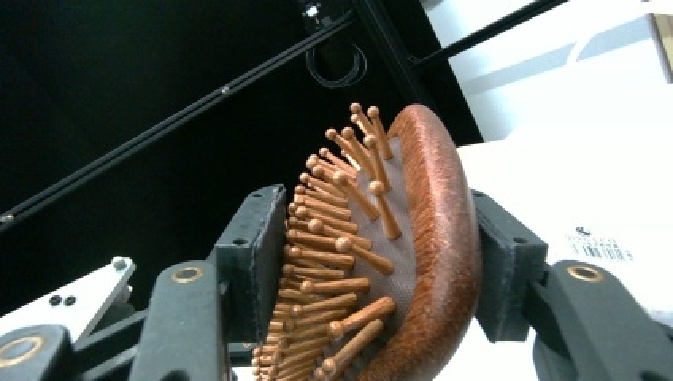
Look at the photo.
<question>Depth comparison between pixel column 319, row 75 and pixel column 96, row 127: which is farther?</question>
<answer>pixel column 319, row 75</answer>
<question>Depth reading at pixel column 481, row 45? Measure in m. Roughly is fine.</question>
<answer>1.5</answer>
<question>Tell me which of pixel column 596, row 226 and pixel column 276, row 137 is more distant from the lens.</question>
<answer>pixel column 276, row 137</answer>
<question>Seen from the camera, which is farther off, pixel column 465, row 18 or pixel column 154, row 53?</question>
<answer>pixel column 465, row 18</answer>
